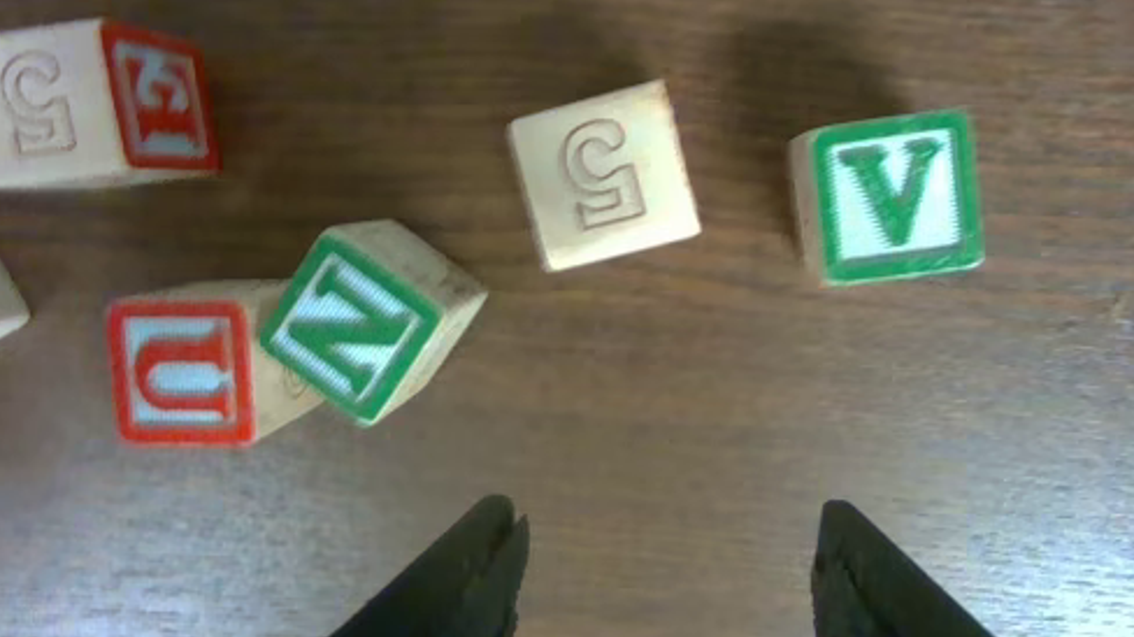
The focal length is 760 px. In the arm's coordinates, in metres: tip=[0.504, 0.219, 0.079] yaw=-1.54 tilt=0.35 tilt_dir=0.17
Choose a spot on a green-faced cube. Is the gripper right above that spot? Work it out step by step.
Green-faced cube: at (884, 170)
Spot straight below the gripper: (681, 380)
Gap right in the picture: about 0.038 m
Gap up in the picture: about 0.048 m
Picture right, in the arm's axes = (cos(yaw), sin(yaw)) = (cos(-1.54), sin(-1.54)) = (0.031, -1.000)
Picture up, in the arm's axes = (-sin(yaw), cos(yaw)) = (1.000, 0.031)
Move = gap right * picture right + gap up * picture up = 0.038 * (0.031, -1.000) + 0.048 * (1.000, 0.031) = (0.049, -0.037) m
Target = tip + move = (0.504, 0.219) + (0.049, -0.037) = (0.553, 0.182) m
Length of the move = sqrt(0.049^2 + (-0.037)^2) = 0.061 m
Lined up (within 0.02 m)? 0.061 >= 0.02, so no
